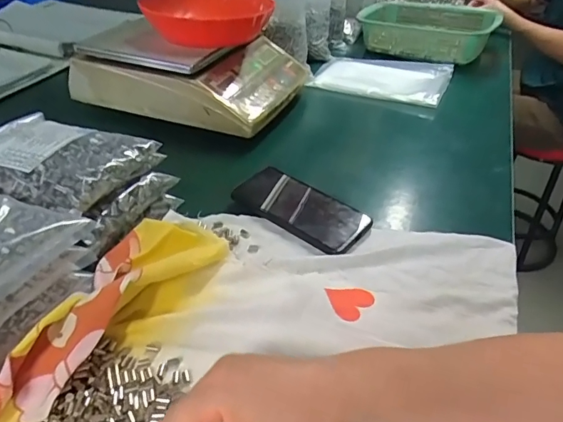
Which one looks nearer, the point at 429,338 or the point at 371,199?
the point at 429,338

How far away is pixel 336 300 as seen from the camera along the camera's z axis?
0.430m

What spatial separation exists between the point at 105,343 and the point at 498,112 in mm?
755

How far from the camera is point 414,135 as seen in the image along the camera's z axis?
732mm

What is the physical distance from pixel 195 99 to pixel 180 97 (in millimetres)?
25

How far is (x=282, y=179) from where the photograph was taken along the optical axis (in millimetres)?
574

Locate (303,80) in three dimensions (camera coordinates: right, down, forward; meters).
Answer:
(0.040, -0.236, 0.826)

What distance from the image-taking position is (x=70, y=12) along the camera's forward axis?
46.13 inches

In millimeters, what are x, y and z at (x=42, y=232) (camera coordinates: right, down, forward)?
(-190, 17, 364)

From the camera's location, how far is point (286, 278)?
0.452 meters

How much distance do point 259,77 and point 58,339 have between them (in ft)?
1.725

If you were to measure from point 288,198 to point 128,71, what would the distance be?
322 mm

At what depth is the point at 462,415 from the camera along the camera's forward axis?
26.5cm

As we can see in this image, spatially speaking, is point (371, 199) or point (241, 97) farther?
point (241, 97)

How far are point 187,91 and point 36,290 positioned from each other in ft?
1.226

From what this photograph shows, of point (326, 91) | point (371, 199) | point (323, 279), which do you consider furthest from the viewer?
point (326, 91)

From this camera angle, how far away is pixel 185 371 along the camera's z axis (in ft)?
1.195

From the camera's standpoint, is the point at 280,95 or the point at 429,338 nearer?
the point at 429,338

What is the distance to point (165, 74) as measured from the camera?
0.653 m

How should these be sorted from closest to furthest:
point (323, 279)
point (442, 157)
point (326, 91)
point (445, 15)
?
point (323, 279)
point (442, 157)
point (326, 91)
point (445, 15)

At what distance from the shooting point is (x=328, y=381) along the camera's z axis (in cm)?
25.1

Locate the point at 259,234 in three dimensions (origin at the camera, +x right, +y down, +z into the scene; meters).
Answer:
(-0.024, 0.027, 0.512)

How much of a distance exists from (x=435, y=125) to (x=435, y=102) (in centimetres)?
5.2
